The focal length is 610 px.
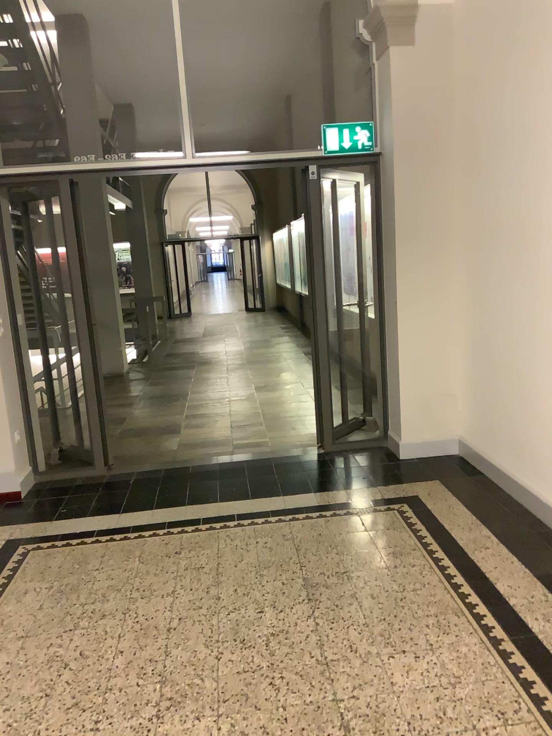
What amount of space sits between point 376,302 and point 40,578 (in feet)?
9.89

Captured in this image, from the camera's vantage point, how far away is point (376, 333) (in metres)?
4.85

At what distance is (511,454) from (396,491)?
2.35 feet

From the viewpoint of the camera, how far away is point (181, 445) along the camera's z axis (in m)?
4.91

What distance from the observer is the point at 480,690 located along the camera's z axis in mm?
2057

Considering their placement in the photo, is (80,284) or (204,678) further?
(80,284)

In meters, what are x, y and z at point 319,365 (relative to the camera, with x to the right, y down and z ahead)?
(0.33, 0.04, 4.52)

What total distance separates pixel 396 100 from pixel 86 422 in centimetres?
331

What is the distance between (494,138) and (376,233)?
46.7 inches

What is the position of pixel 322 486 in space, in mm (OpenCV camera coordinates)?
(309, 824, 3992)

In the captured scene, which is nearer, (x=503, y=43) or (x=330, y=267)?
(x=503, y=43)

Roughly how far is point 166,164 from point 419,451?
272 cm

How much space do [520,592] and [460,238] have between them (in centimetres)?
236

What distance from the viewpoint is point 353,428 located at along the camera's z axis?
4938 millimetres

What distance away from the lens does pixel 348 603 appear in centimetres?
261

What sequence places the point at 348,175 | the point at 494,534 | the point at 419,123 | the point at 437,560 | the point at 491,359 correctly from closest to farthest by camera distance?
the point at 437,560 < the point at 494,534 < the point at 491,359 < the point at 419,123 < the point at 348,175

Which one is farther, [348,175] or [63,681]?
[348,175]

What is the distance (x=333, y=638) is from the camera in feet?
7.81

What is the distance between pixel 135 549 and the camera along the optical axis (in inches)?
128

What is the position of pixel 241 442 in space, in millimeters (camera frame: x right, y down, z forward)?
(-267, 666, 4902)

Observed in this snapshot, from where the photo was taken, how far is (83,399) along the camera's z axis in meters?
4.81

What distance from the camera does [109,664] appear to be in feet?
7.61

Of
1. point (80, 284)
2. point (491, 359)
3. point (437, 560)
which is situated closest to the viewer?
point (437, 560)
